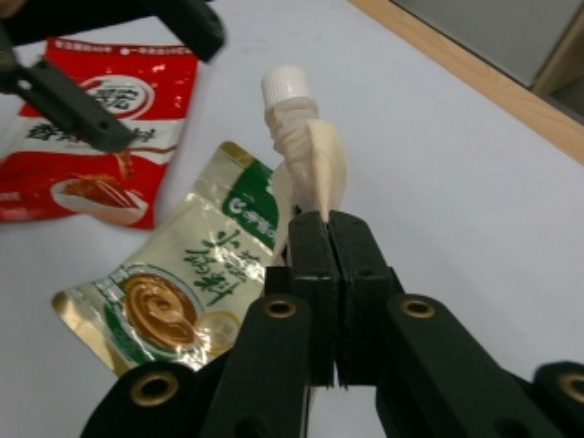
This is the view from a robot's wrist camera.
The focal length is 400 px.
I'm trying to figure out if pixel column 581, row 280 or pixel column 114, row 373 is closer to the camera. Which?
pixel column 114, row 373
So how far away from us is pixel column 216, row 271 in this picture? Give it in m. Roughly is fine. Leave out the unit.
0.28
Compare pixel column 420, row 223 with pixel column 10, row 360: which one is closer to the camera?
pixel column 10, row 360
What distance separates pixel column 581, row 280 from pixel column 550, row 234? Give it in m. Roughly is fine. Leave out the unit.
0.04
the depth at pixel column 550, row 234? Give it in m. Roughly is fine. Leave out the unit.
0.32
How far is pixel column 521, row 229 from where the picture was taken? Give it in m. Roughly is fine. Leave out the unit.
0.32
